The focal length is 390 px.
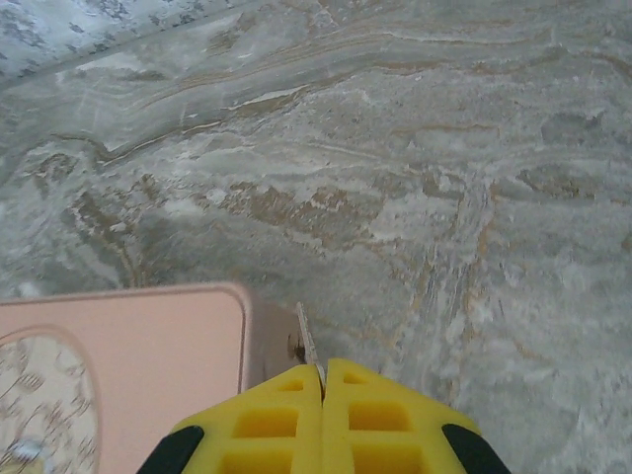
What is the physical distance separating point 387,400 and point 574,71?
262mm

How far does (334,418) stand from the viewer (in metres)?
0.066

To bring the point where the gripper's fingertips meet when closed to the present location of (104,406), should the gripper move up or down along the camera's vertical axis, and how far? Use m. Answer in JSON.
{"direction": "down", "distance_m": 0.039}

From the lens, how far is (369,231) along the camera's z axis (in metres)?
0.249

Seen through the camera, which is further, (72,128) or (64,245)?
(72,128)

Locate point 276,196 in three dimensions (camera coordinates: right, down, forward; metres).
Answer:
(-0.030, -0.029, 0.281)

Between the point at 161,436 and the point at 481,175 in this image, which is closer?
the point at 161,436

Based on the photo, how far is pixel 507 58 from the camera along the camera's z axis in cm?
25.8

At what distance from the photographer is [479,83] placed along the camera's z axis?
259 millimetres

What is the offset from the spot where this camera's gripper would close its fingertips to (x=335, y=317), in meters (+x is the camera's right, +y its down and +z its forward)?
(0.010, 0.014, 0.144)

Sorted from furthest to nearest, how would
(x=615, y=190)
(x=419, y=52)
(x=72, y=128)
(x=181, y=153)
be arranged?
(x=72, y=128) > (x=181, y=153) > (x=419, y=52) > (x=615, y=190)

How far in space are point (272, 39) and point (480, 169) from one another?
215 millimetres

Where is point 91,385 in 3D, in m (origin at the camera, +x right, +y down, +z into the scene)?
(-0.103, 0.068, 0.174)

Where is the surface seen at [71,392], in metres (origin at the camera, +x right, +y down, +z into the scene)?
(-0.114, 0.072, 0.176)

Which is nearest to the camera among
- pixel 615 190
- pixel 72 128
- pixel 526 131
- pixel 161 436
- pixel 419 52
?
pixel 161 436

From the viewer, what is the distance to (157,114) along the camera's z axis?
35.2 centimetres

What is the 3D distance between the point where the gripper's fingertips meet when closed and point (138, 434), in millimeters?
109

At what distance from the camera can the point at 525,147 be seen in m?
0.235

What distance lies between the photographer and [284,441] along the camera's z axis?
5.9 cm

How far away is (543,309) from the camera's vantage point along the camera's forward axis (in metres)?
0.203

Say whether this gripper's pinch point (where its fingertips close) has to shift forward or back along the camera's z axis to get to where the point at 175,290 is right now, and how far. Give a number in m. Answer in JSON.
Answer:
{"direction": "forward", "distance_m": 0.085}

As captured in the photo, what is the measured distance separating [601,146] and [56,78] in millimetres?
512

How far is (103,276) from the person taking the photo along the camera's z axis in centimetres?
30.7

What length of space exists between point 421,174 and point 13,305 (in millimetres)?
249

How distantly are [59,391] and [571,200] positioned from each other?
0.927 feet

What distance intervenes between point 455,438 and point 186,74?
0.378 m

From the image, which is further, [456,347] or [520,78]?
[520,78]
